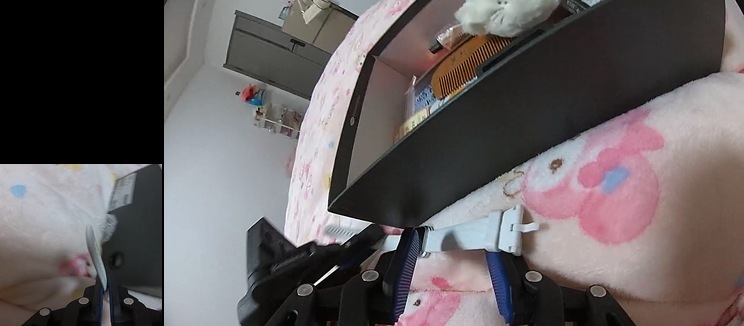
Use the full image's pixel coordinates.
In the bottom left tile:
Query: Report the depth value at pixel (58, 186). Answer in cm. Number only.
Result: 13.5
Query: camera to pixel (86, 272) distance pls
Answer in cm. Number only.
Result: 13.9
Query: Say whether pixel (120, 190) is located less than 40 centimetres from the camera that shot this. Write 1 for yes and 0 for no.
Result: 1
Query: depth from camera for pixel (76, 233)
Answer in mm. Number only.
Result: 135
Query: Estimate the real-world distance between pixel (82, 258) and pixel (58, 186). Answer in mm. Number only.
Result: 87
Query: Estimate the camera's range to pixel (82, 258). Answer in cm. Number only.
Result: 13.7
